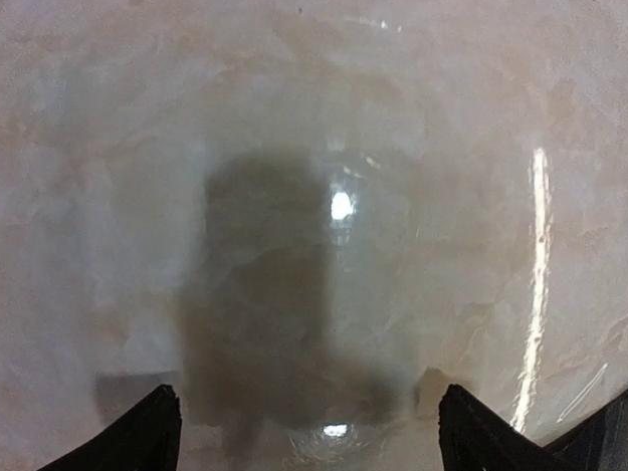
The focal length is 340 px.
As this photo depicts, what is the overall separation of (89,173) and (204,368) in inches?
3.00

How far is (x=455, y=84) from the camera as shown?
100mm

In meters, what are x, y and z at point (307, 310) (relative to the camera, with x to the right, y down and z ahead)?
(-0.002, 0.023, 0.102)

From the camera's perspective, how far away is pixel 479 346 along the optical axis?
0.104m

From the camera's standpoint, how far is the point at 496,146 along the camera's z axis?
101mm

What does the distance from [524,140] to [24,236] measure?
18.7cm

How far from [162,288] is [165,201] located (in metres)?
0.028

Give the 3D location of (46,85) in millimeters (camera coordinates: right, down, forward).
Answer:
(-103, -58, 95)

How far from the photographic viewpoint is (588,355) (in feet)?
0.349

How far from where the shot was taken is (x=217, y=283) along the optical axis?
3.97 inches

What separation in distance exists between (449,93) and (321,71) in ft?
0.140

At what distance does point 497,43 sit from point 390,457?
6.17 inches

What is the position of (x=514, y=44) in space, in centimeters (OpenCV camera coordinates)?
(7.6, -7.1, 9.9)

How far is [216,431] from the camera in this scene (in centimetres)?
10.4

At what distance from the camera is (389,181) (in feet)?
0.330

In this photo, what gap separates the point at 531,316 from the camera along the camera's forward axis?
0.343 feet

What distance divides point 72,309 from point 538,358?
17.3cm

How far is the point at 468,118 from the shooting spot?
0.329 feet
